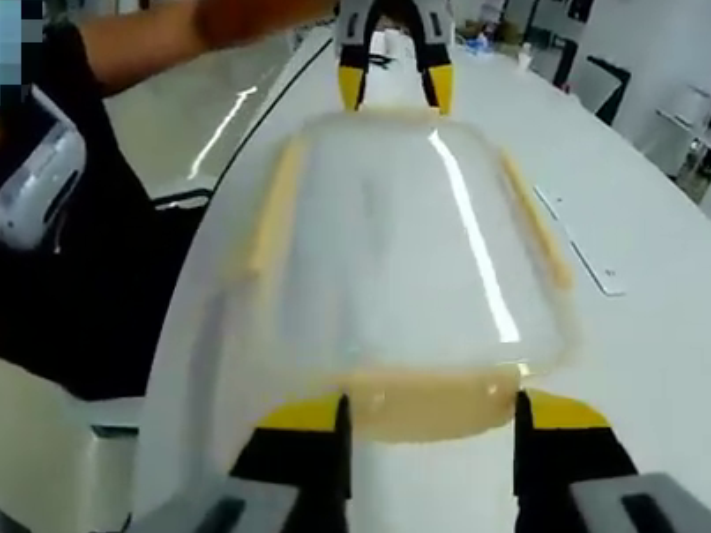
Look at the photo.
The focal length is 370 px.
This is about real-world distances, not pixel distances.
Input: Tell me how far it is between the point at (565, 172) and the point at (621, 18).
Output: About 2.9 m.
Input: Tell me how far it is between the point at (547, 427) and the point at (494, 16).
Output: About 7.7 m.
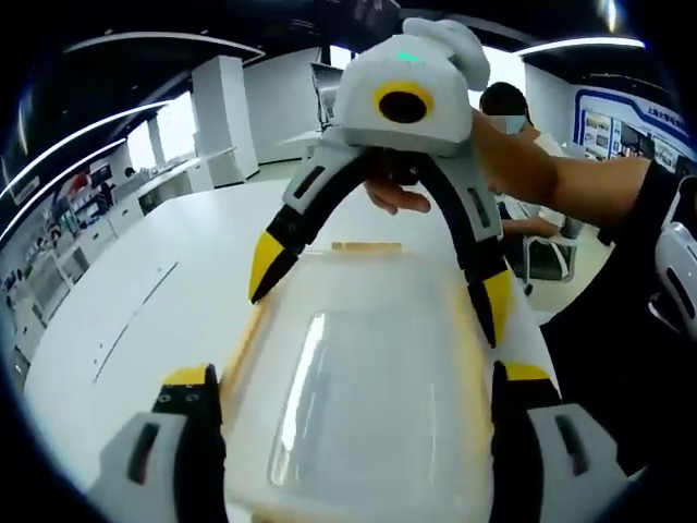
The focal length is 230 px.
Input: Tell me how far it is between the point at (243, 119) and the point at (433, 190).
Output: About 4.6 m.
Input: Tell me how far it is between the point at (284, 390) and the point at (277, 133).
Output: About 5.0 m.
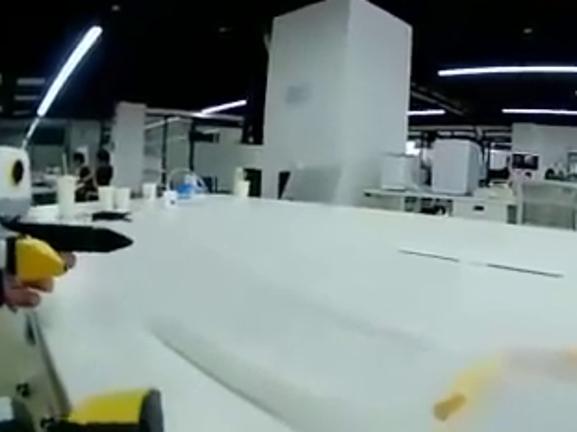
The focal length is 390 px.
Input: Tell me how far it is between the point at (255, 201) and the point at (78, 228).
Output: About 1.4 m.
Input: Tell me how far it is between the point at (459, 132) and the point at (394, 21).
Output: About 2.1 m.
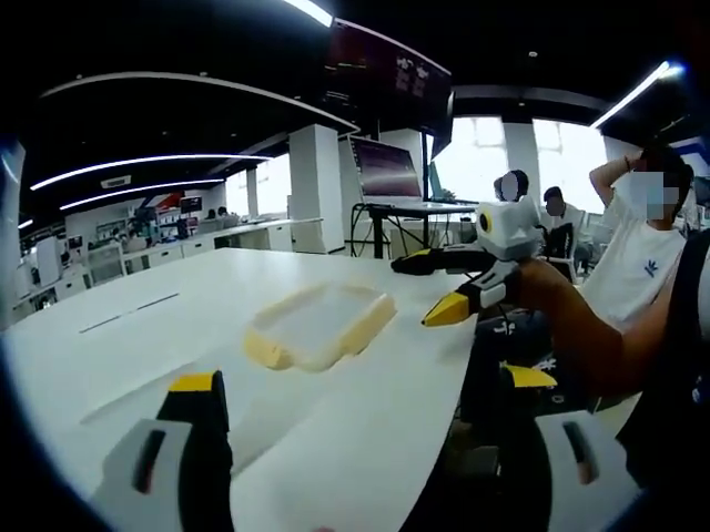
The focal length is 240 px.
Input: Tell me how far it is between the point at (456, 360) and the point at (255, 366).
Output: About 0.2 m.
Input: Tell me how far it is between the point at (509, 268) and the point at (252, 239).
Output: About 3.2 m.
